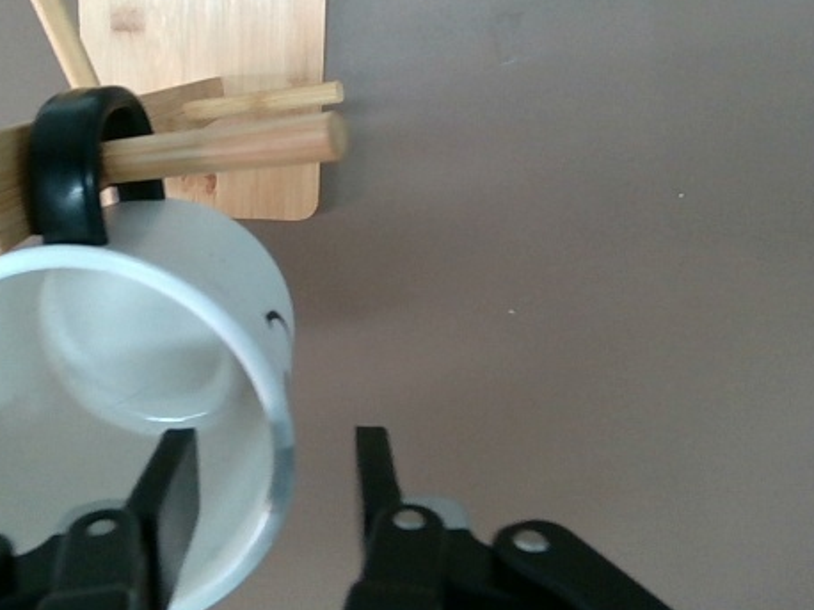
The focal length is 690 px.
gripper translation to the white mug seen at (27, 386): 3 inches left, 0 inches up, 2 inches forward
